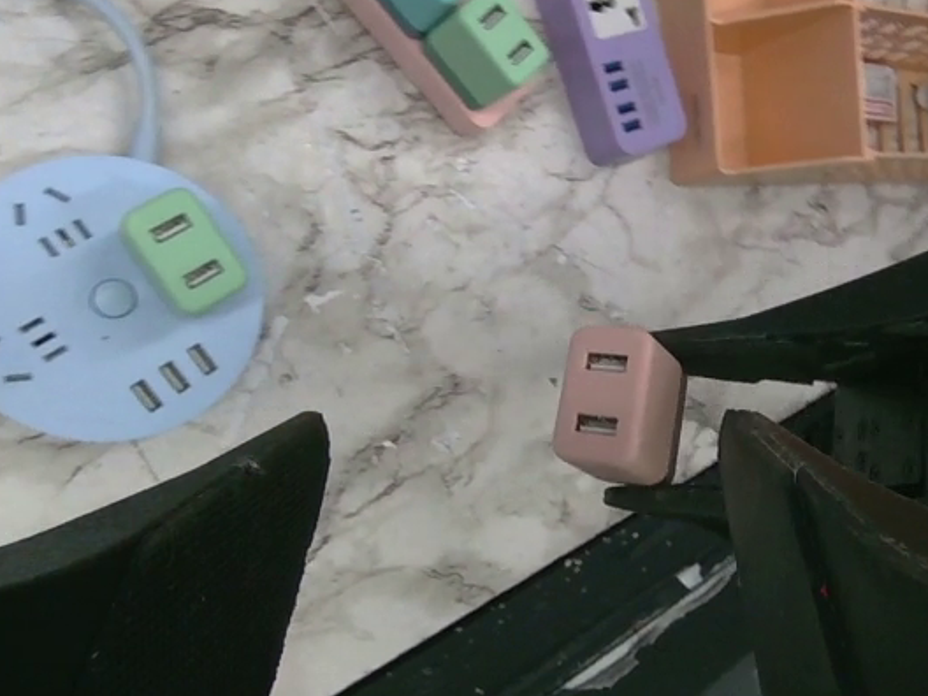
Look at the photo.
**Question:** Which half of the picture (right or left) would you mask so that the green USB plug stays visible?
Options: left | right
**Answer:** right

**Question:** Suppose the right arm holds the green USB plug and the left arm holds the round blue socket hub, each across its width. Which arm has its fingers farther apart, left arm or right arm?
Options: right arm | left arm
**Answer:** left arm

